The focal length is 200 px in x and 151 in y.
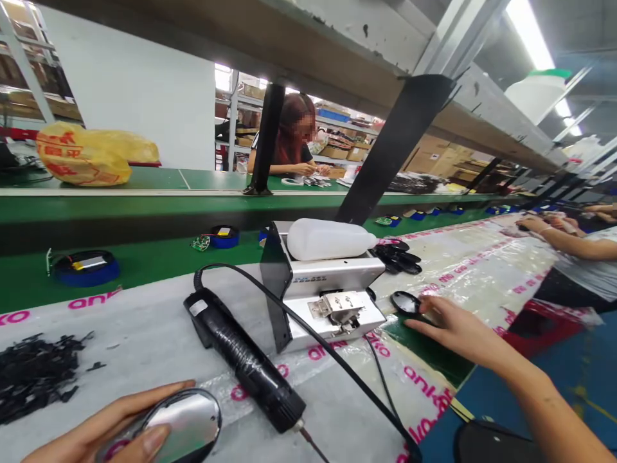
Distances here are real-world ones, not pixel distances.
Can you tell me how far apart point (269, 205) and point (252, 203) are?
0.053 metres

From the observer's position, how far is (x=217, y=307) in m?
0.250

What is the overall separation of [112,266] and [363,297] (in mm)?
375

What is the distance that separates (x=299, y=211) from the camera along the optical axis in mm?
653

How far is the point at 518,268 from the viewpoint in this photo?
26.98 inches

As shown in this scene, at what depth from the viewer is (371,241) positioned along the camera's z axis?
0.856 feet

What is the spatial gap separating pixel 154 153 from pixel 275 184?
466 millimetres

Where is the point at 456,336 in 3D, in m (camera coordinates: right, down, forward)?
(0.205, 0.194, 0.293)

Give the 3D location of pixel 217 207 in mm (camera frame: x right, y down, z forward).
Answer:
(-263, -90, 562)

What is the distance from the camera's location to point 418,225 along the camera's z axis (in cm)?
94.2

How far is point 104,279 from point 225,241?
0.632 ft

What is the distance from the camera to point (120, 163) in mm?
519

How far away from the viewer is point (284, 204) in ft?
2.208

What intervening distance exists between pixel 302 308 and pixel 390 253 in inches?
14.21

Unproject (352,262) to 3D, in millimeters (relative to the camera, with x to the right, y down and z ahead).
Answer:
(53, 49, 247)

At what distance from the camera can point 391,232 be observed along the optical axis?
2.676 feet

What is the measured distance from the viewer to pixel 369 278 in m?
0.273
